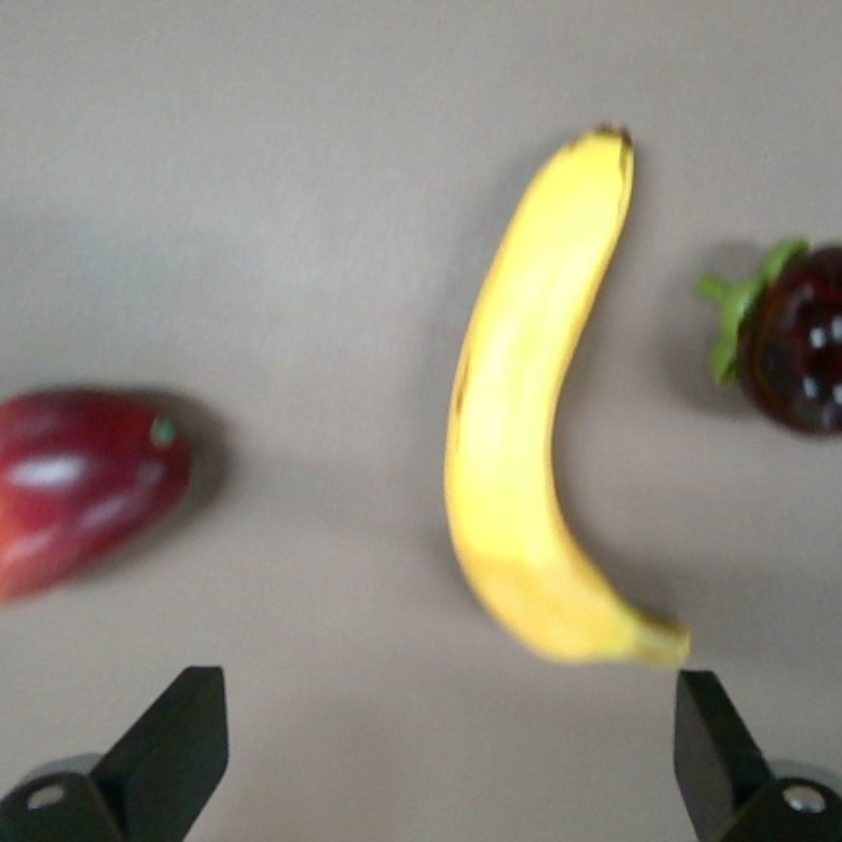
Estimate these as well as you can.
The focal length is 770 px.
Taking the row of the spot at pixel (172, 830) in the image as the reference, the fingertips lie above it.
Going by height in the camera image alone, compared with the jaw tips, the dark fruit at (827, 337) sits higher.
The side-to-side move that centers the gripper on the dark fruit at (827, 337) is 0.11 meters right.
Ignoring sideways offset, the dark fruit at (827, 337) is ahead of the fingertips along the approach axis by 0.07 meters.
